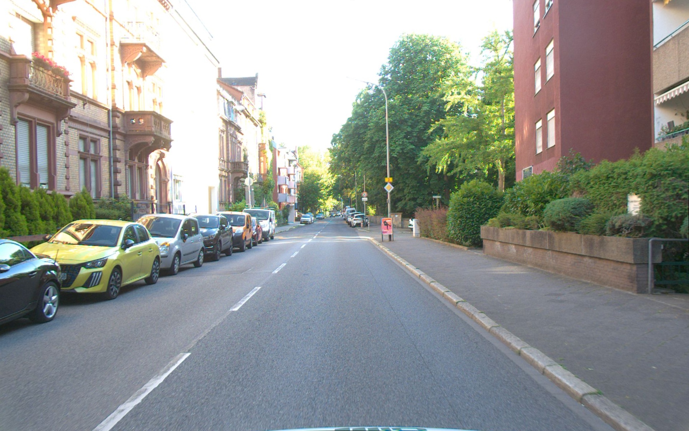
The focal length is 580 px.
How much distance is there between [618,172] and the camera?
11.3 meters

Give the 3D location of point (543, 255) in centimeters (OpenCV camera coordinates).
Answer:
(482, 103, 1443)

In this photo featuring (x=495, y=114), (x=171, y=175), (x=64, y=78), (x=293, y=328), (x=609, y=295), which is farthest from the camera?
(x=495, y=114)

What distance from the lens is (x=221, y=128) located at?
50715 millimetres

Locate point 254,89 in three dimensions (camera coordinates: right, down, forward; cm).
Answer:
(-1199, -1460, 7290)

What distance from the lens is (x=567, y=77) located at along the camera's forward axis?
22.8m

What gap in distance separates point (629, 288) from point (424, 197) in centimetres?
4758

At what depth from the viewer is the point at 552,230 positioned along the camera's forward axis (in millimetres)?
13563

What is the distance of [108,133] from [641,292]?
22458 millimetres

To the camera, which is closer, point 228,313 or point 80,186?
point 228,313

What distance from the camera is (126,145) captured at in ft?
87.4

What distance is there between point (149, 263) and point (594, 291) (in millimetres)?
9450

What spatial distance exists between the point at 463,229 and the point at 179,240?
37.2ft

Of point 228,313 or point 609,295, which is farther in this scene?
point 609,295

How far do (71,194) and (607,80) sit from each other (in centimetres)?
2055

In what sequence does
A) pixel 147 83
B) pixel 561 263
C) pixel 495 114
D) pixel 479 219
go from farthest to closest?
pixel 495 114
pixel 147 83
pixel 479 219
pixel 561 263

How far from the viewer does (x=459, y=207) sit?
75.4 feet

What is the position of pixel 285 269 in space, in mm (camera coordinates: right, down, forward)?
(-1797, 1518, 16042)

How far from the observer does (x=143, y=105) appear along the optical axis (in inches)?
1155

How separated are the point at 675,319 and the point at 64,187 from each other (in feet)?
64.2

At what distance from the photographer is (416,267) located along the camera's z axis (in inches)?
647

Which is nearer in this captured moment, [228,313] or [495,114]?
[228,313]

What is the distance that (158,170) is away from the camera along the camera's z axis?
33.7 m
